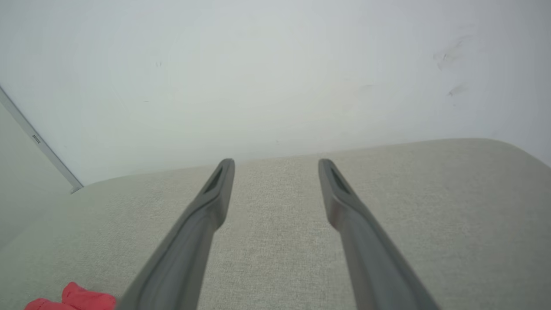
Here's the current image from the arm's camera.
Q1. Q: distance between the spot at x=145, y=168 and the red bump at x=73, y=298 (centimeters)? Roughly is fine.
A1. about 66 cm

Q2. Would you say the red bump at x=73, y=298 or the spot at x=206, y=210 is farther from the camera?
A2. the red bump at x=73, y=298

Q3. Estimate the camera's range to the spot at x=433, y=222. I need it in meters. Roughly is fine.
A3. about 0.25 m

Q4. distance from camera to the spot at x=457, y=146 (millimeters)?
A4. about 377 mm

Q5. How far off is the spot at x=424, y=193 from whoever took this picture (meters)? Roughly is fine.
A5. about 0.29 m

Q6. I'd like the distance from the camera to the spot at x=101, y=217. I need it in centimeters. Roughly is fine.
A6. about 44 cm

